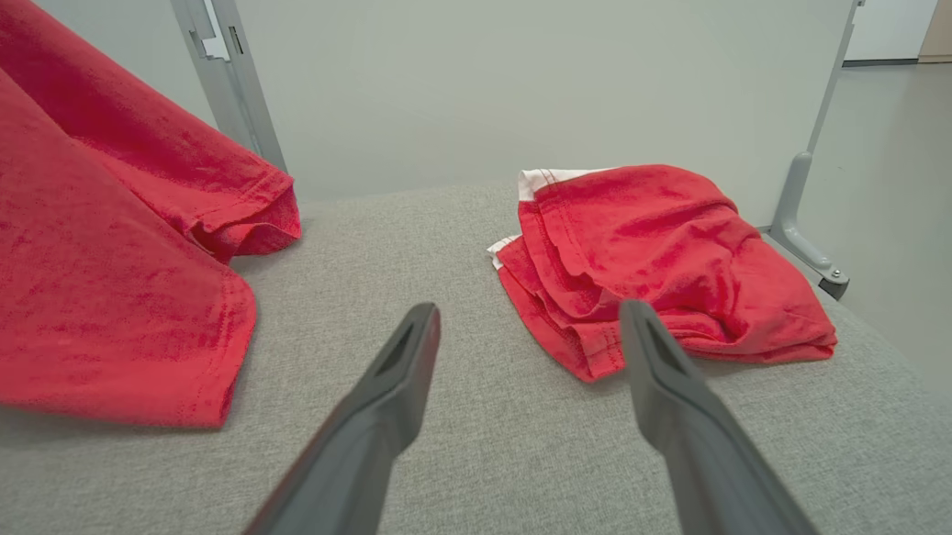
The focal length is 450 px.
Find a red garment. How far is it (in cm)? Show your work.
Position in the image: (637, 233)
Opposite edges: (502, 282), (780, 255)
Apparent size = √((780 - 502)² + (282 - 255)²) = 279 px
True size ≈ 18.1 cm
Distance from the camera = focal length × true size / apparent size = 450 × 18.1 / 279 = 29.2 cm
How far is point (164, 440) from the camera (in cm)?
20.9
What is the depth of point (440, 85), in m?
0.689
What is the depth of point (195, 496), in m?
0.189
